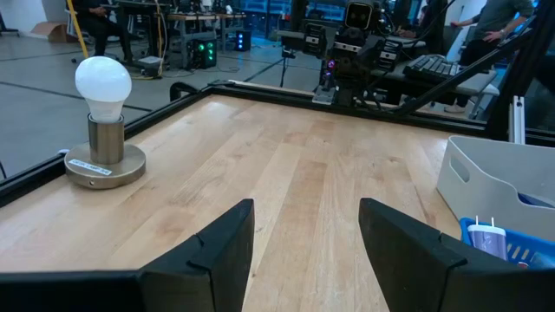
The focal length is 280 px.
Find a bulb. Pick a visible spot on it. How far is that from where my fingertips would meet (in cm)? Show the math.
Where the fingertips would meet: pixel (305, 208), depth ≈ 11.0 cm
Bulb: pixel (102, 79), depth ≈ 32.1 cm
Forward = object depth - fingertip depth = 32.1 - 11.0 = 21.1 cm
Right of the fingertips ≈ -21.5 cm
Down from the fingertips ≈ -11.1 cm
Distance = √(forward² + right² + down²) = √(21.1² + (-21.5)² + (-11.1)²) = 32.1 cm
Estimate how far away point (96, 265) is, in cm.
26.5
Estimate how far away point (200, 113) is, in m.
0.65
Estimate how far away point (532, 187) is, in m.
0.44
